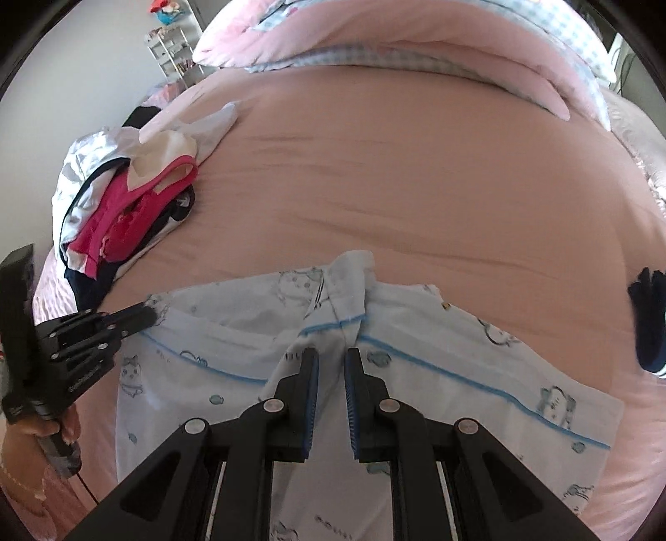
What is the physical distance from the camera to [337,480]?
9.8cm

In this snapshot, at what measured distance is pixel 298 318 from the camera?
0.441 ft

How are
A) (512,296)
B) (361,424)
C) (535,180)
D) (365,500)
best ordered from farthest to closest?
(535,180)
(512,296)
(365,500)
(361,424)

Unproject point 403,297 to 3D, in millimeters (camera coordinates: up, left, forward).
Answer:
(-5, -34, 121)

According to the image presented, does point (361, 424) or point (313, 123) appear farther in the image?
point (313, 123)

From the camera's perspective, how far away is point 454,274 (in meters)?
0.137

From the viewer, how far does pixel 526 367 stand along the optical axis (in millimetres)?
97

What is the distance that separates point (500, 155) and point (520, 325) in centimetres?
16.7

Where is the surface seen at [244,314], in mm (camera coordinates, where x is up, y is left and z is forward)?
(-15, 51, 143)

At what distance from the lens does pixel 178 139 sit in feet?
0.818

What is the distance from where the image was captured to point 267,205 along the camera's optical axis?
195 millimetres

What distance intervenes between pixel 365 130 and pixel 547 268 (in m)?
0.209

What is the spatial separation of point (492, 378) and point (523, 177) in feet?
0.583

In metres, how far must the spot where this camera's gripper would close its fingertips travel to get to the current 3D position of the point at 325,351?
0.020

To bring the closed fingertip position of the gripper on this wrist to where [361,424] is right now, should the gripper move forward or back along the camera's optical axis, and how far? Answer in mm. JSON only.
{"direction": "back", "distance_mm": 62}

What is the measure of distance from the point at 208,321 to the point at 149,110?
1958 millimetres

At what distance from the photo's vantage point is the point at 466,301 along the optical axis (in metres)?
0.128

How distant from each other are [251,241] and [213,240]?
38 mm

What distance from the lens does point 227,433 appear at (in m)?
0.061

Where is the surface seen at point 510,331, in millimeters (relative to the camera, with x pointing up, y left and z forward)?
(-24, -97, 114)

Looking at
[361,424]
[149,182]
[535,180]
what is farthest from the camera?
[149,182]

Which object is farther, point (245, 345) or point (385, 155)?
point (385, 155)

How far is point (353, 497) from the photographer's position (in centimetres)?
9.2

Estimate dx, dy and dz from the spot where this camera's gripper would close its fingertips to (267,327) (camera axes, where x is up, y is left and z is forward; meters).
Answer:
(0.015, 0.037, 0.006)

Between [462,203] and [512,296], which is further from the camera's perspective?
[462,203]

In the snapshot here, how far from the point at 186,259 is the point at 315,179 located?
125 millimetres

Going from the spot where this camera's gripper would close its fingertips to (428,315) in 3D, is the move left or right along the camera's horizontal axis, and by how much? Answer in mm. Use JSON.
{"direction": "right", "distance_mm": 45}
